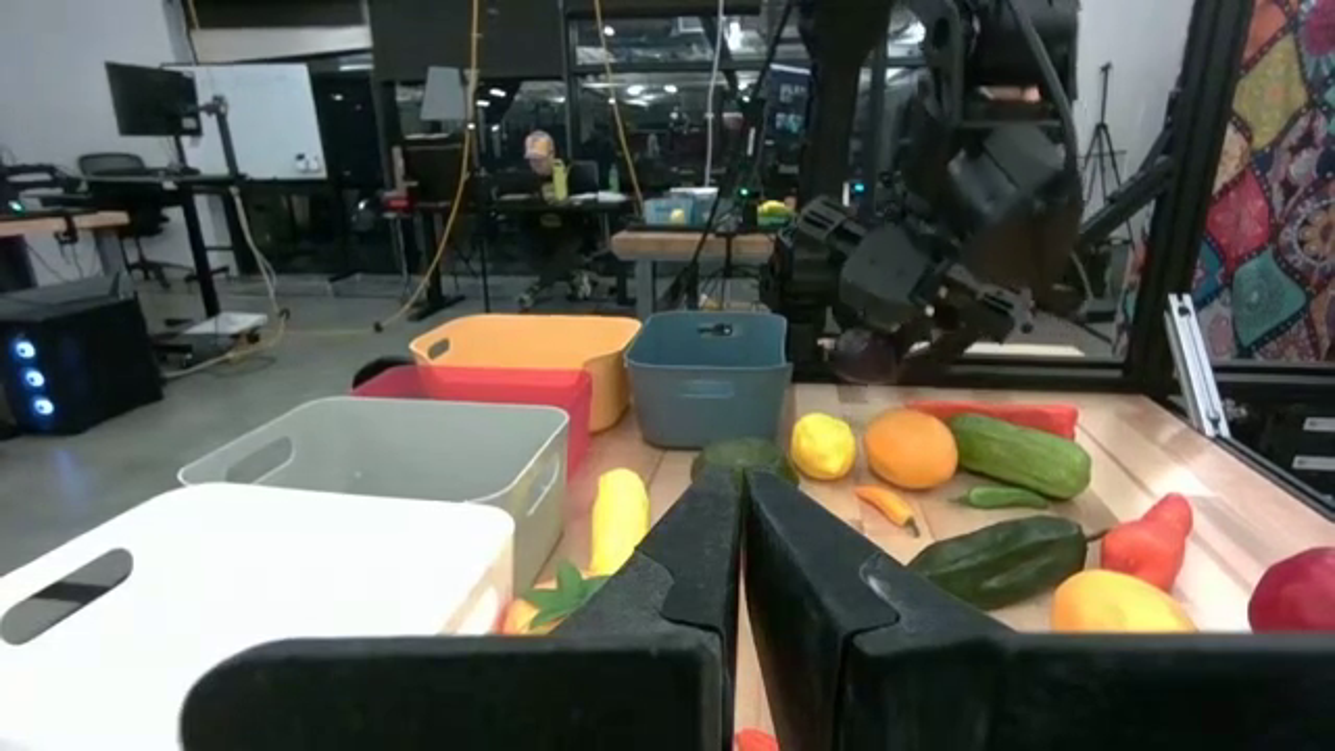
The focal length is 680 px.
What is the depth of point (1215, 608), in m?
0.373
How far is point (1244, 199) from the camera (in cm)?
226.8
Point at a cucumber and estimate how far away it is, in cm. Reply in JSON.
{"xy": [1016, 455], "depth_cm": 49.8}
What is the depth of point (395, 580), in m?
0.348
